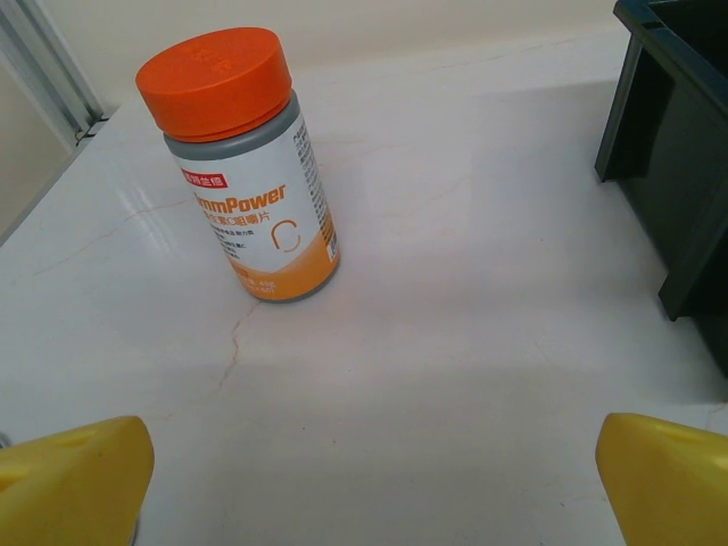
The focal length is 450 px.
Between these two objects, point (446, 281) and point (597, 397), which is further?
point (446, 281)

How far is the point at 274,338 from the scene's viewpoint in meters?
0.204

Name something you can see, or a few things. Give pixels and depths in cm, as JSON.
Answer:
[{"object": "bottle", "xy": [253, 188], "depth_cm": 16.6}]

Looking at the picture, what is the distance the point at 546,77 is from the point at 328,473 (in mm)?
309

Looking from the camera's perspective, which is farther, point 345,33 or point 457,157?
point 345,33

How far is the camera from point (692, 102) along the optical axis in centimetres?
16.4

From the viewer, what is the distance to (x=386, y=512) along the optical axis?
0.485ft

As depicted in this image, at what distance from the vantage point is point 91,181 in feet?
1.085

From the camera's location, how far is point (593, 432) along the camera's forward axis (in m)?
0.154

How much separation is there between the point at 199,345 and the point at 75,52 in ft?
1.214

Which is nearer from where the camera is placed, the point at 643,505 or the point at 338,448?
the point at 643,505

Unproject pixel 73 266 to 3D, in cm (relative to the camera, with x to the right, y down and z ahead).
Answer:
(-17.4, -0.3, 26.5)

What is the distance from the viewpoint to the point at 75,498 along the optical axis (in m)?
0.073

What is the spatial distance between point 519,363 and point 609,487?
3.45 inches

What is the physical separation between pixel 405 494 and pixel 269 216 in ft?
0.371

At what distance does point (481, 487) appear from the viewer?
14.8cm

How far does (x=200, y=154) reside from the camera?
0.154 m

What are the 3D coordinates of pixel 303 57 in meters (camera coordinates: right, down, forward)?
(-0.056, -0.196, 0.406)
